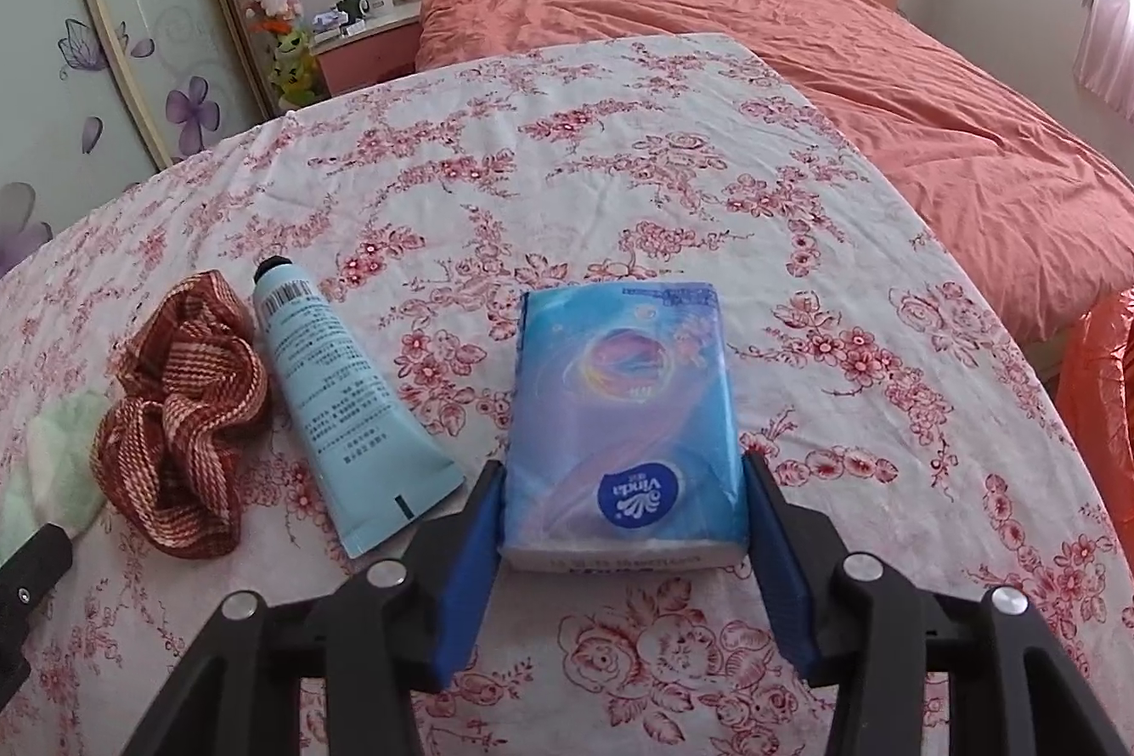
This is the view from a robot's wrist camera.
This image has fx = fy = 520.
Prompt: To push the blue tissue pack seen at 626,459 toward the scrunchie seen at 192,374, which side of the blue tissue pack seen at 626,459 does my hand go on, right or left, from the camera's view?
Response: right

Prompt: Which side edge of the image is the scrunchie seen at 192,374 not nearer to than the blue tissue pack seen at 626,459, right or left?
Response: right

